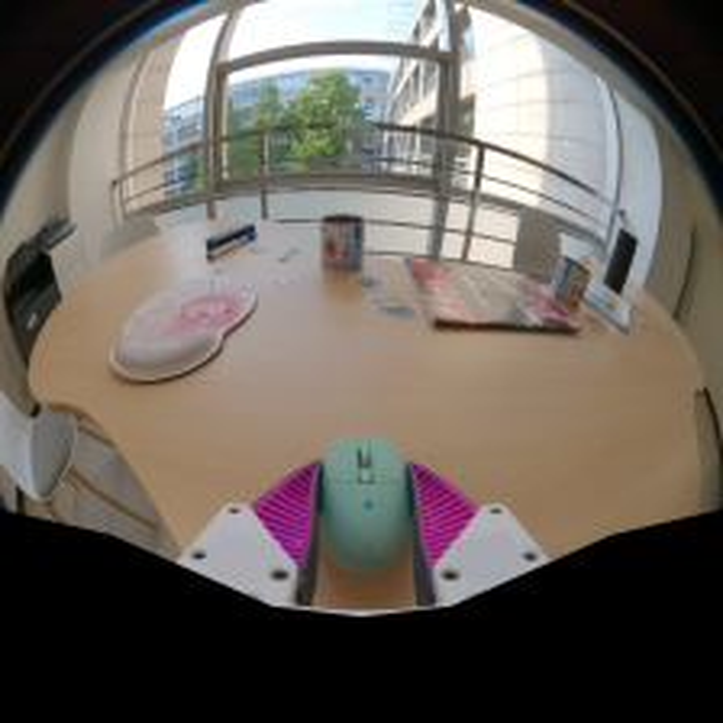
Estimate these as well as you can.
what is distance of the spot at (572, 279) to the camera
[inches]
Its depth is about 16in.
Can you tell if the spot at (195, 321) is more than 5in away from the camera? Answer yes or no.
yes
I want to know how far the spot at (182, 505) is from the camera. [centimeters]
Depth: 16cm.
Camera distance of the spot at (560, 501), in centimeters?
Looks like 17cm.
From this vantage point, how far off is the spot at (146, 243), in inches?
Maybe 26in.
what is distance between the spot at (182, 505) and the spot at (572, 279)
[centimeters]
64cm
